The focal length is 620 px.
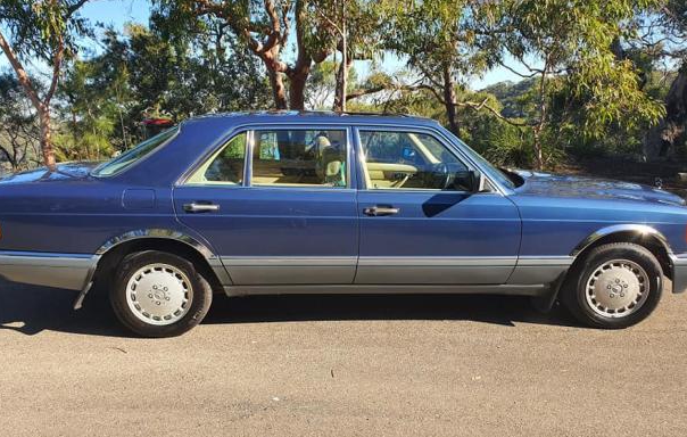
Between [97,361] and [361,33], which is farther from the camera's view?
[361,33]

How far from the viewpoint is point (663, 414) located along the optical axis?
3403 millimetres

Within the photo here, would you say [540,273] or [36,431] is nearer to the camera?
[36,431]

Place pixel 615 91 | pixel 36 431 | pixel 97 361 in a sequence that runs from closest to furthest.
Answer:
pixel 36 431 < pixel 97 361 < pixel 615 91

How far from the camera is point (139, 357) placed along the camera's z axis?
4.06 metres

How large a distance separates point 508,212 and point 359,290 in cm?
121

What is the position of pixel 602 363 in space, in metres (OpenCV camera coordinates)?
(1.69, 0.94, 4.06)

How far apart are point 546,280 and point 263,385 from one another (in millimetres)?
2224

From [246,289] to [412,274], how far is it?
1.21m

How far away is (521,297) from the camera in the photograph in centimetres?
554

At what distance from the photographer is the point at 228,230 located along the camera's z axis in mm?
4289

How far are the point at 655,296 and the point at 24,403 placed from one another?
427cm

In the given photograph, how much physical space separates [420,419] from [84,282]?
2506 mm

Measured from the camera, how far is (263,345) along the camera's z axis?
431 centimetres

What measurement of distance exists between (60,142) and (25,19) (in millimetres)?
5893

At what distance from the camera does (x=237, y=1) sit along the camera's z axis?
1018 cm

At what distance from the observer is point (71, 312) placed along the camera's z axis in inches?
194

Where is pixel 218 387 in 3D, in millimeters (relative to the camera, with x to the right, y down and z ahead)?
(-737, 1000, 3654)

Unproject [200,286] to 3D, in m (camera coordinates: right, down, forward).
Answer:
(-1.01, 0.48, 4.39)

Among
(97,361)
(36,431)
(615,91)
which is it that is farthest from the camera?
(615,91)

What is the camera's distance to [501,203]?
174 inches

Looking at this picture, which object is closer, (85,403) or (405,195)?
(85,403)

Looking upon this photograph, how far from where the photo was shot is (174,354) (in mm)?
4131
